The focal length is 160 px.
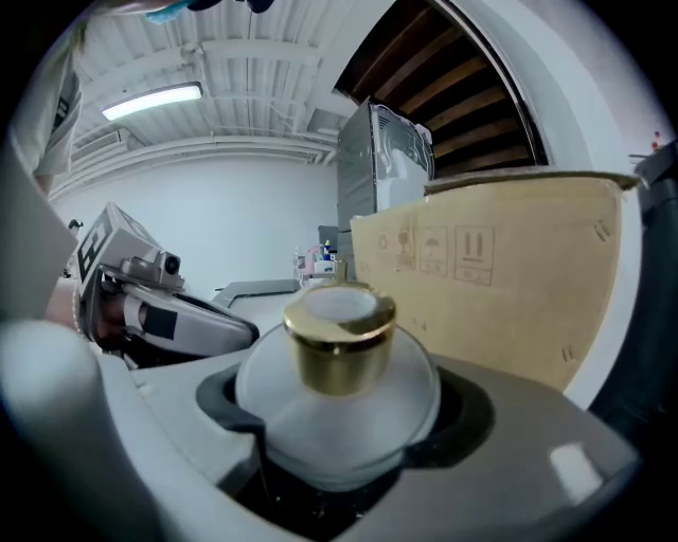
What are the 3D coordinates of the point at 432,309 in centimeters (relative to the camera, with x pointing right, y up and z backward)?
(15.6, -6.7, -24.0)

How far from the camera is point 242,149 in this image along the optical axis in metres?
1.831

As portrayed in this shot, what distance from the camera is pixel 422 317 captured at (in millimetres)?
265

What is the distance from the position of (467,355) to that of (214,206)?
9.319 feet

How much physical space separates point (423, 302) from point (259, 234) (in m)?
2.444

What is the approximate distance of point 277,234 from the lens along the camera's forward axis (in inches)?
91.46

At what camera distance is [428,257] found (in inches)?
9.04

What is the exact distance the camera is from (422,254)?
0.240 meters

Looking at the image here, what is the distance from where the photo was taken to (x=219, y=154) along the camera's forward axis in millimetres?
1723

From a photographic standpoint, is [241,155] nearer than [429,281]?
No

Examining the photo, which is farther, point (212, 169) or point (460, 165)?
point (212, 169)

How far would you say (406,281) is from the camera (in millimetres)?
288

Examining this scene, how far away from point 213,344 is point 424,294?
283 mm

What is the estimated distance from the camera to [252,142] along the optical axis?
170.3 centimetres

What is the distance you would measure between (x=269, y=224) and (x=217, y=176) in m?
1.133

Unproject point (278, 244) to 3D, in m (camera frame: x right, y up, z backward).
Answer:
(-0.939, 0.390, -2.346)

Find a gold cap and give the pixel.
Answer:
(338, 341)
